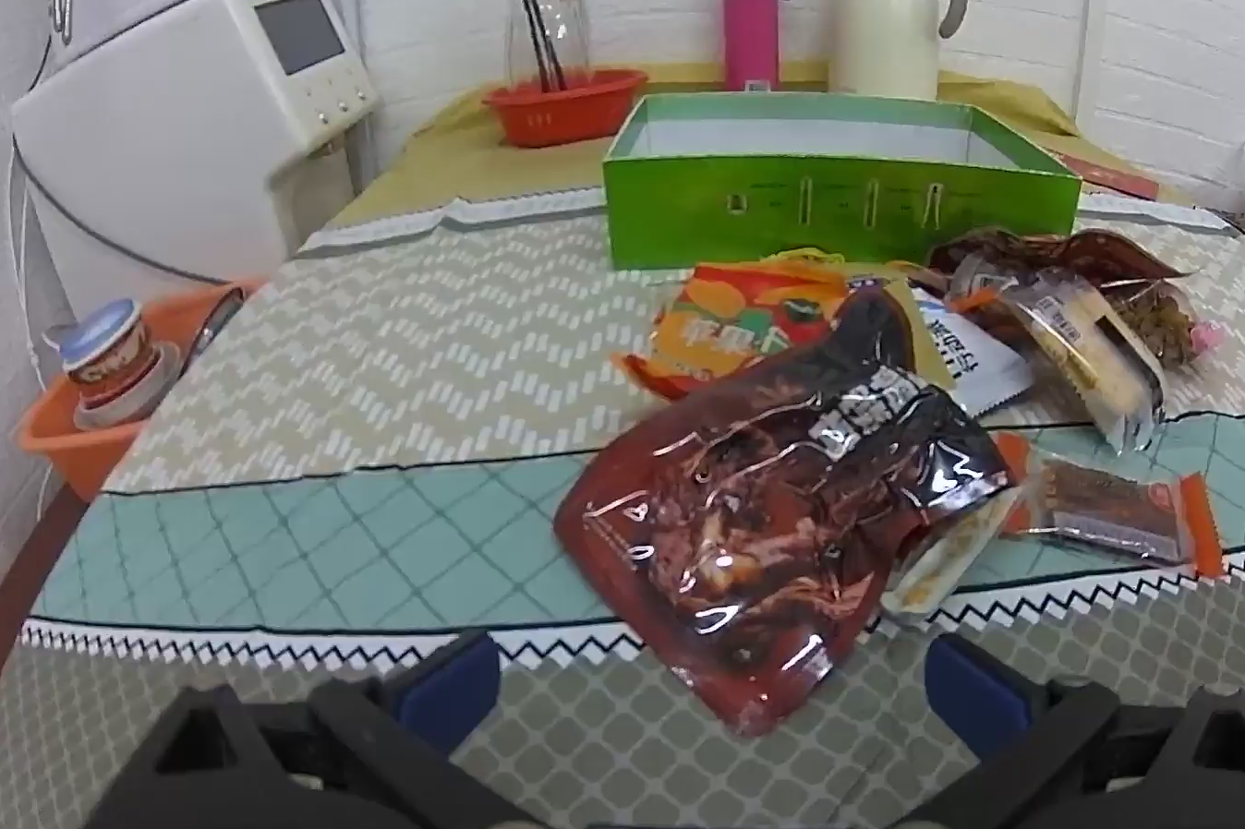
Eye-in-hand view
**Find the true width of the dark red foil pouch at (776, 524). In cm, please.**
Approximately 12.6 centimeters

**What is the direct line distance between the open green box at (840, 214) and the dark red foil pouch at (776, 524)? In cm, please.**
Approximately 22.9 centimeters

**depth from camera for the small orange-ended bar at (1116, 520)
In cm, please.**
Approximately 21.9 centimeters

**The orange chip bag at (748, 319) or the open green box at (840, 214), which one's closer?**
The orange chip bag

